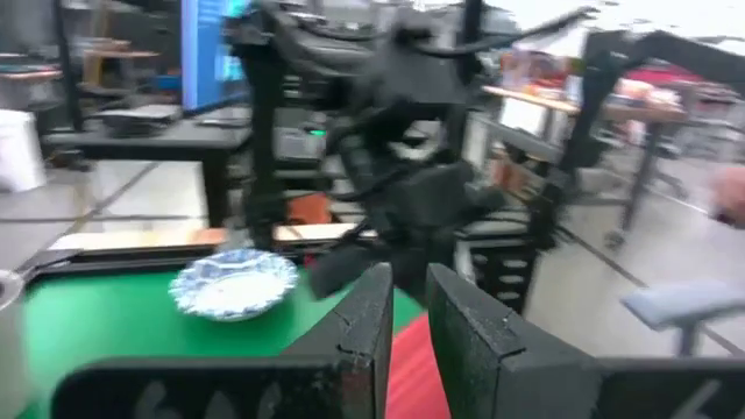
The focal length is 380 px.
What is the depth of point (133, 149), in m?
1.024
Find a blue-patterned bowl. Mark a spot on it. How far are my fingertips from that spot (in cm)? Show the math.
Where the fingertips would meet: pixel (410, 279), depth ≈ 11.0 cm
Blue-patterned bowl: pixel (234, 284), depth ≈ 64.5 cm
Ahead = object depth - fingertip depth = 64.5 - 11.0 = 53.5 cm
Right of the fingertips ≈ -25.2 cm
Down from the fingertips ≈ 10.3 cm
Total distance = √(ahead² + right² + down²) = √(53.5² + (-25.2)² + 10.3²) = 60.0 cm
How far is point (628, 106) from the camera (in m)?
2.647
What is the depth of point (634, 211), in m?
3.032
